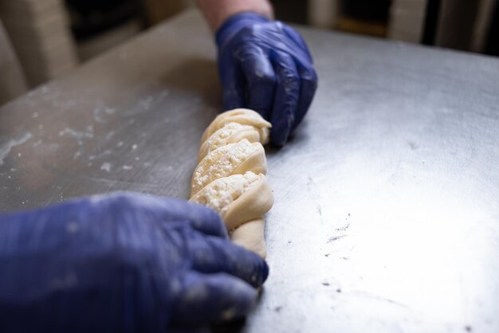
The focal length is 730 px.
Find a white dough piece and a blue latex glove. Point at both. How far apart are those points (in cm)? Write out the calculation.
White dough piece: pixel (236, 175), depth ≈ 66.2 cm
Blue latex glove: pixel (265, 70), depth ≈ 76.6 cm
Difference in the image plane ≈ 11.3 cm
Depth difference = 76.6 - 66.2 = 10.4 cm
Total distance = √(difference in the image plane² + depth difference²) = √(11.3² + 10.4²) = 15.4 cm
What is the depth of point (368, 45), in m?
0.94
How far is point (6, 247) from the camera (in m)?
0.53
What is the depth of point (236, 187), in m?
0.65
